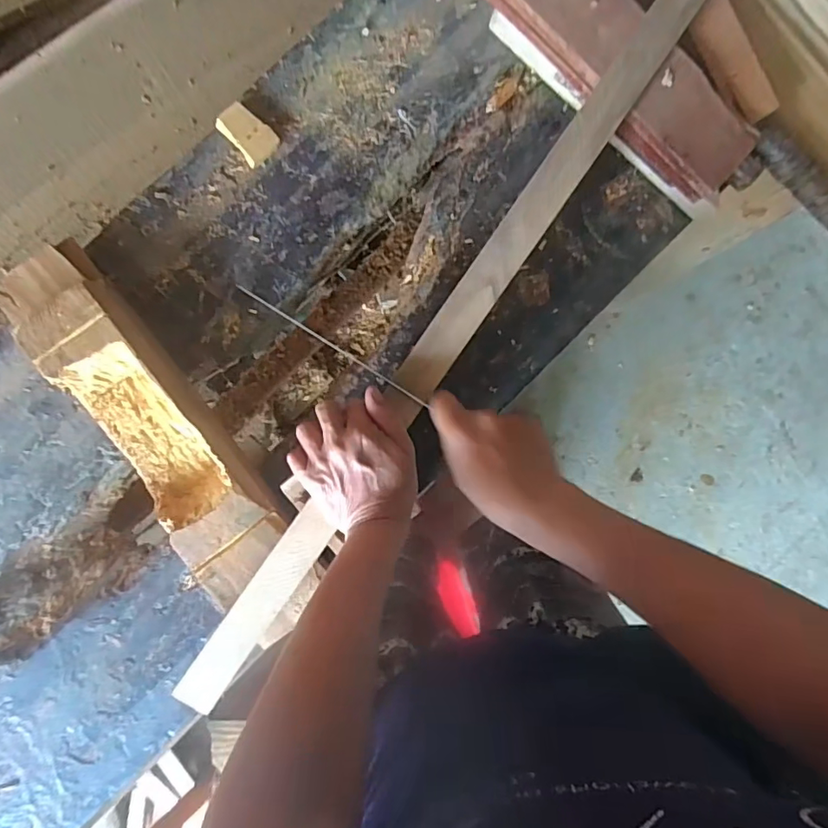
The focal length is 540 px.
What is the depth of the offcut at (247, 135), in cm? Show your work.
Edges: (226, 108), (269, 158)
Real size: about 6.2 cm
Size in pixels = sqrt((269 - 226)^2 + (158 - 108)^2) = 66 px
Distance from the camera = focal length * real size / size in pixels = 540 * 6.2 / 66 = 50.7 cm
